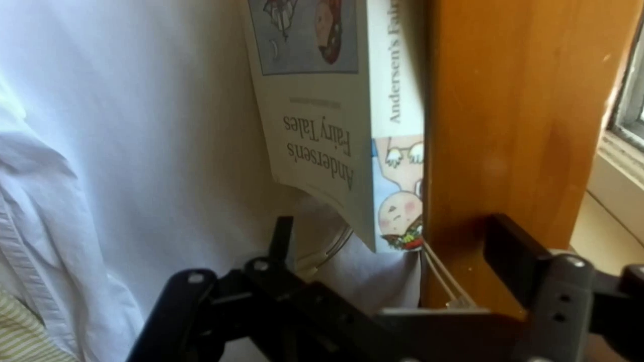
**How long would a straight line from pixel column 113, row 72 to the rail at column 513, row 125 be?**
Just about 23.1 centimetres.

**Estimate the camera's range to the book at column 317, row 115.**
Approximately 18.4 centimetres.

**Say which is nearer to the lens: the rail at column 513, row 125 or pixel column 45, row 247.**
The rail at column 513, row 125 is nearer the lens.

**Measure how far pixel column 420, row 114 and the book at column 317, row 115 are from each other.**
Around 6.3 centimetres, point to point.

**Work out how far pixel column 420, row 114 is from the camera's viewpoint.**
Approximately 13.5 centimetres.

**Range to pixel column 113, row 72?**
Close to 23.4 centimetres.

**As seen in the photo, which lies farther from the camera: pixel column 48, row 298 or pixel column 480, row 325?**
It's pixel column 48, row 298.

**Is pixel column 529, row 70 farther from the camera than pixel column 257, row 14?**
no

